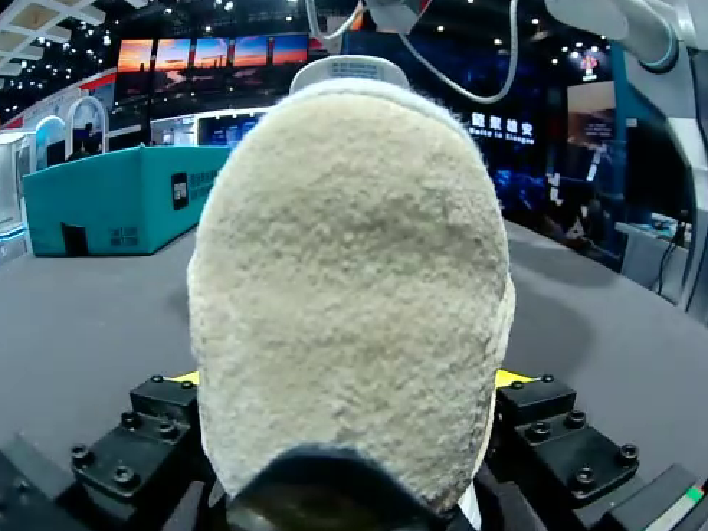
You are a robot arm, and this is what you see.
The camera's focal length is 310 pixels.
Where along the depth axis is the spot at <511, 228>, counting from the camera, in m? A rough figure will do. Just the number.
0.51
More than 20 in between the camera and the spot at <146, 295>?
No
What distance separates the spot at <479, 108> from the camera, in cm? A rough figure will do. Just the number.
224
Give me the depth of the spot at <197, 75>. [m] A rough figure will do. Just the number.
3.84
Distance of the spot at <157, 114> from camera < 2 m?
No
